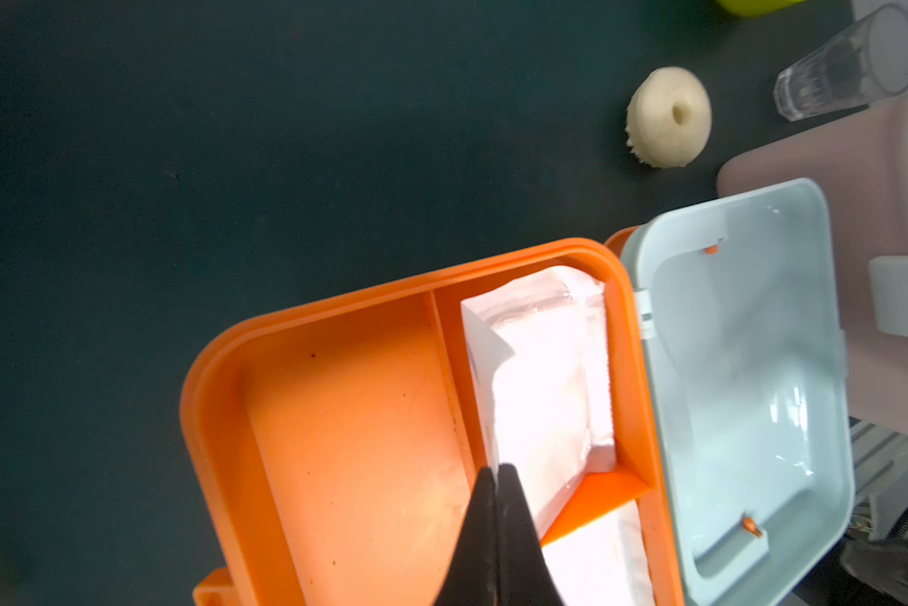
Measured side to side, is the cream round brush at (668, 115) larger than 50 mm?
yes
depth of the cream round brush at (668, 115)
26.0 cm
